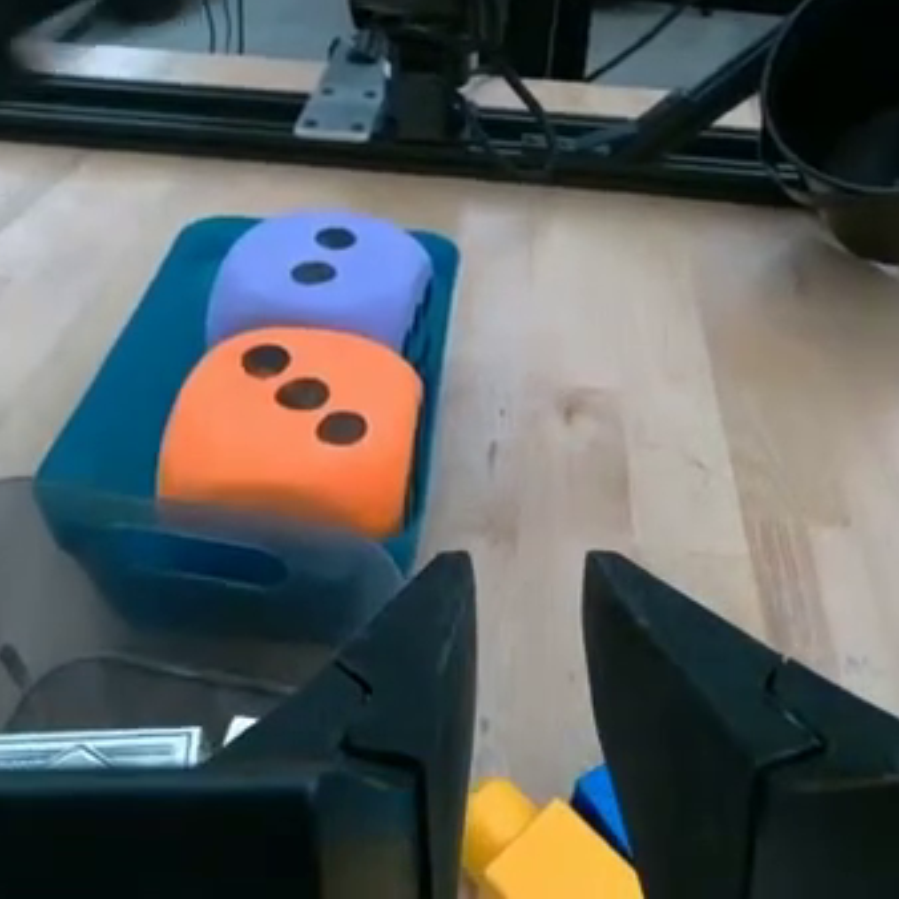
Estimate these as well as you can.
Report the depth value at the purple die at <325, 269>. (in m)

0.339 meters

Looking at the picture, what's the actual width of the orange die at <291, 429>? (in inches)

3.1 inches

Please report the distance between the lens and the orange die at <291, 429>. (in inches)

10.7 inches

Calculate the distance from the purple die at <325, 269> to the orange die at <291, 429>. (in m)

0.092 meters

